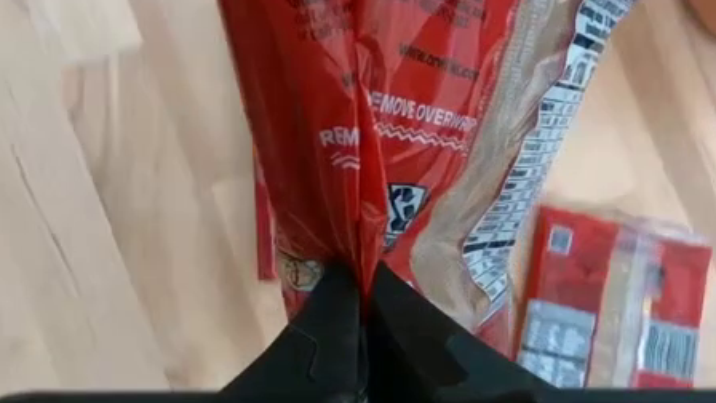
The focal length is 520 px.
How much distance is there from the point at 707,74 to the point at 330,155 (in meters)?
0.319

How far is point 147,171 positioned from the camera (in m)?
0.248

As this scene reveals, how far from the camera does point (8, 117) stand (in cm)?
23.4

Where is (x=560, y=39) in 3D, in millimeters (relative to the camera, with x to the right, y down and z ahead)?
(56, -45, 148)

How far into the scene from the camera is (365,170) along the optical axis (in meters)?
0.102

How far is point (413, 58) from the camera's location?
0.111 m

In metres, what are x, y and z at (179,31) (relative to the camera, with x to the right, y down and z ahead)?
(-0.091, -0.087, 0.256)

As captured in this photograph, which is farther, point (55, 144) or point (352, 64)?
point (55, 144)

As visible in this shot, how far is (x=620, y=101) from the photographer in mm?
312

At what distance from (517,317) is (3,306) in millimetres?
255

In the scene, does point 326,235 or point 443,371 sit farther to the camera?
point 326,235

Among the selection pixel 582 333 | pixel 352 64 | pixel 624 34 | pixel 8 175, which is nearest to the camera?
pixel 352 64

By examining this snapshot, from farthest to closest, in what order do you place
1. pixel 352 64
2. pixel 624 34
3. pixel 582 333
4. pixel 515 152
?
1. pixel 624 34
2. pixel 582 333
3. pixel 515 152
4. pixel 352 64

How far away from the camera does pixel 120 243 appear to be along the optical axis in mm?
243

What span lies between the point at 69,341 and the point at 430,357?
22.7cm

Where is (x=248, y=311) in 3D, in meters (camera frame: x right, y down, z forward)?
(-0.055, 0.054, 0.255)

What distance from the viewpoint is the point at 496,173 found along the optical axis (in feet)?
0.491

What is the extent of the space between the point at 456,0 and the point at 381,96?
0.031 m

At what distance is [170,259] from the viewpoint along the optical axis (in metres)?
0.248

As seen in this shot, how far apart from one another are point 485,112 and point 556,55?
3.2 cm

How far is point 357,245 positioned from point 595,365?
0.793 feet

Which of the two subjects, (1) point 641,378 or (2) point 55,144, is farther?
(1) point 641,378

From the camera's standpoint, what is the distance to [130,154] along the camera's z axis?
24.7 centimetres
